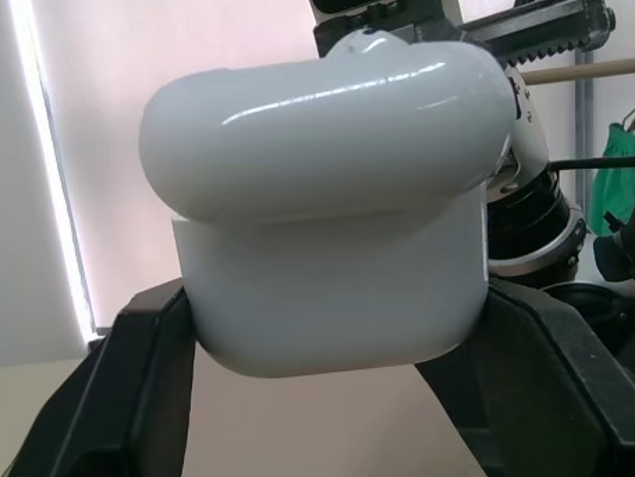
At what distance from the camera does the surface at (534, 130) appear?
~27.6 cm
Need depth of the surface at (495, 147) from the camera.
~7.3 cm
Compute the depth of the surface at (163, 356) in camera coordinates.
~7.4 cm
How far away from the viewer does the surface at (481, 197) sit?
~8.6 cm
Determine the distance from the surface at (468, 255) to the surface at (481, 197).
~0.9 cm
Let me know the depth of the surface at (575, 274).
~33.5 cm
